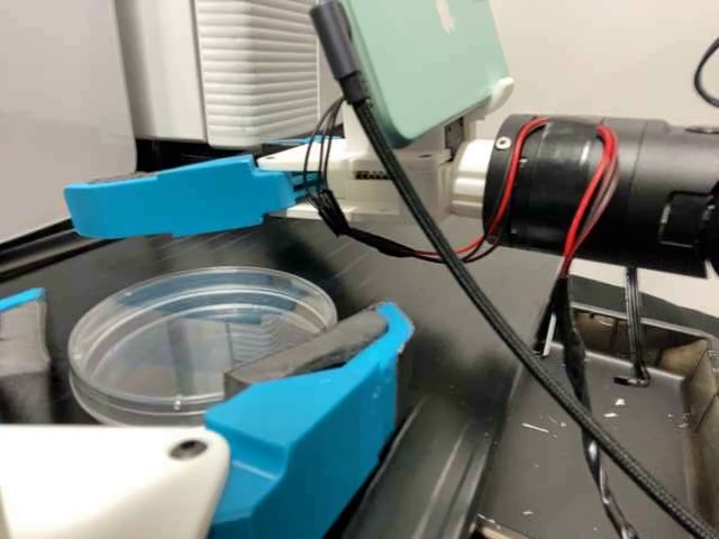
Give me the range from the camera to pixel [71, 69]. 0.322 meters.
Give me the range from the camera to pixel [613, 353]. 0.436 meters.
Give me the range from the camera to pixel [552, 153]. 0.178 meters.
